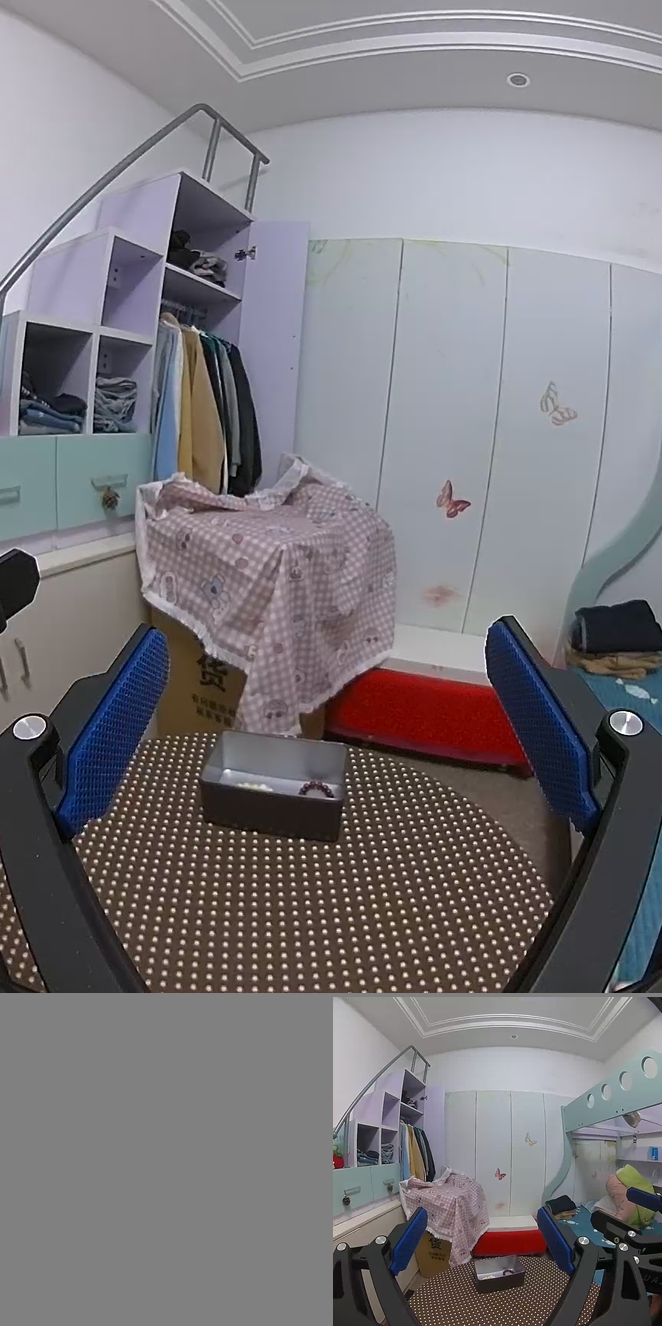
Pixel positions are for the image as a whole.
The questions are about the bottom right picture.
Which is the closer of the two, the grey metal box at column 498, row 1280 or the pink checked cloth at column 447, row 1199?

grey metal box

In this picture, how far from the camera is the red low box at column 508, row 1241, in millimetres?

1417

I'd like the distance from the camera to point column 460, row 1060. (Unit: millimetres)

1743

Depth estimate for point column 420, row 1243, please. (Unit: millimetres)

1034

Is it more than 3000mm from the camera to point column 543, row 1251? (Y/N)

N

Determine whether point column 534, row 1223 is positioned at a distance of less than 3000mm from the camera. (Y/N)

Y

